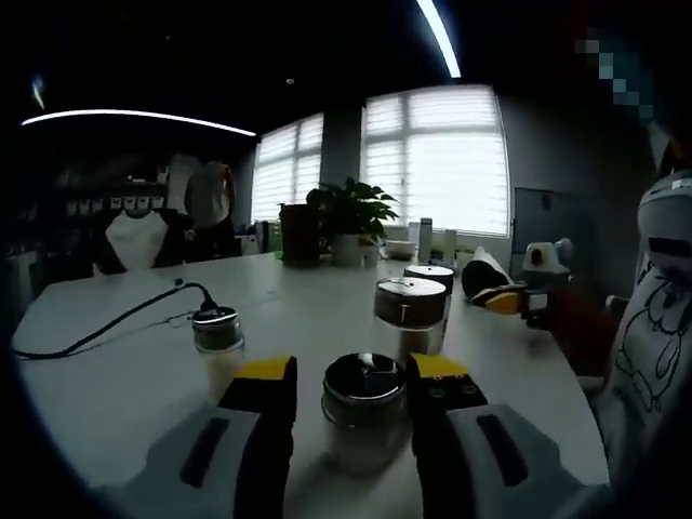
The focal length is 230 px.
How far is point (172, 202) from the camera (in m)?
3.569
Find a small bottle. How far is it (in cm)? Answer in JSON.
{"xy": [426, 222], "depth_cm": 110.4}
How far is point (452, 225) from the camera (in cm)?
224.9
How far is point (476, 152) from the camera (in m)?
1.995
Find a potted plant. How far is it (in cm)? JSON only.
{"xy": [351, 211], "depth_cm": 91.3}
